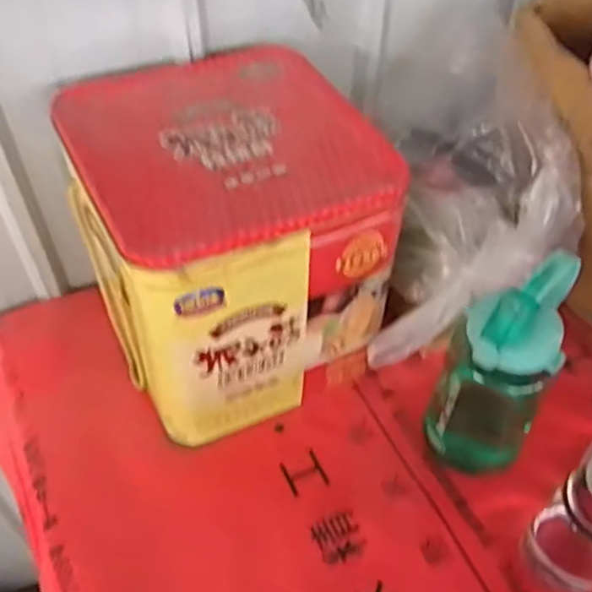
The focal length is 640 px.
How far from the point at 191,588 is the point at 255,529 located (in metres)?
0.083

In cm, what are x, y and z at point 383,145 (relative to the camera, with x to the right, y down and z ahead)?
(8.4, -14.0, 61.8)

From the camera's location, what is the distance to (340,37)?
31.89 inches

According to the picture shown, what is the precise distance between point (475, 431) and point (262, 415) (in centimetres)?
24.3

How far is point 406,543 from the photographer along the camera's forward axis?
2.105ft

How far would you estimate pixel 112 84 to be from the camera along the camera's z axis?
679 millimetres

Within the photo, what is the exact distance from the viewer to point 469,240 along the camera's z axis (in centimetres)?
67.0

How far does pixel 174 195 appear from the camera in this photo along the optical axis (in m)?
0.569

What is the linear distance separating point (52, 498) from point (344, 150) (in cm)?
45.6

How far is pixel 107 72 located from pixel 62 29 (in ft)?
0.180

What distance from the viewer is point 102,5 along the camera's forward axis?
67.1 cm

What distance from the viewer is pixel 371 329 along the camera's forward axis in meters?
0.714

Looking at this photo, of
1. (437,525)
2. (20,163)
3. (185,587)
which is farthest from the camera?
(20,163)

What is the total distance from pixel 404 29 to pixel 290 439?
1.721 ft

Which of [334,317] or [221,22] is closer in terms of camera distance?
[334,317]

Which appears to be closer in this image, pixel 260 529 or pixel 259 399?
pixel 260 529

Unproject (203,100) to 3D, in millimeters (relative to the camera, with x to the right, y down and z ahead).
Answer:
(-91, -194, 676)

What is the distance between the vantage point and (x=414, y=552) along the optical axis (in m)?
0.634

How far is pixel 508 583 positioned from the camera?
1.994 feet

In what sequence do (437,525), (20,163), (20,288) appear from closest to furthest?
(437,525) → (20,163) → (20,288)

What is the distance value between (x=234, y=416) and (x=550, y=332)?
34.7 centimetres

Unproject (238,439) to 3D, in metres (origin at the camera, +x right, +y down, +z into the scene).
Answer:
(-0.064, 0.163, 0.720)

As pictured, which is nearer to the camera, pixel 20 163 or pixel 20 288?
pixel 20 163
